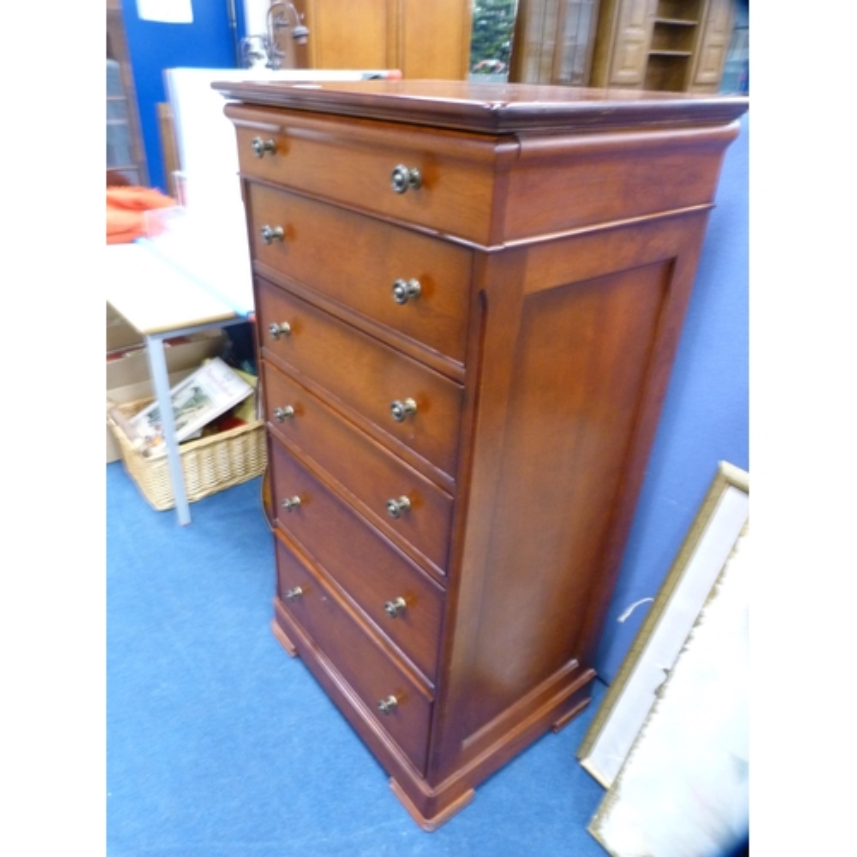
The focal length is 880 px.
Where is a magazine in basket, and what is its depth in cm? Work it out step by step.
Location: (189, 407)
Edges: (132, 443), (240, 376)
Span in the image = sqrt((240 - 132)^2 + (443 - 376)^2) = 127 px
True span ≈ 33.9 cm
Distance = focal length * true span / span in the image = 880 * 33.9 / 127 = 234.9 cm
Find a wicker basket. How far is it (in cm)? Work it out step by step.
Location: (196, 461)
Edges: (124, 463), (266, 458)
Span in the image = sqrt((266 - 124)^2 + (463 - 458)^2) = 142 px
True span ≈ 38.1 cm
Distance = focal length * true span / span in the image = 880 * 38.1 / 142 = 236.1 cm
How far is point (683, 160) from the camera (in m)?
1.328
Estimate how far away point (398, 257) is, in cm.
131.6
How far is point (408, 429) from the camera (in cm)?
139.4
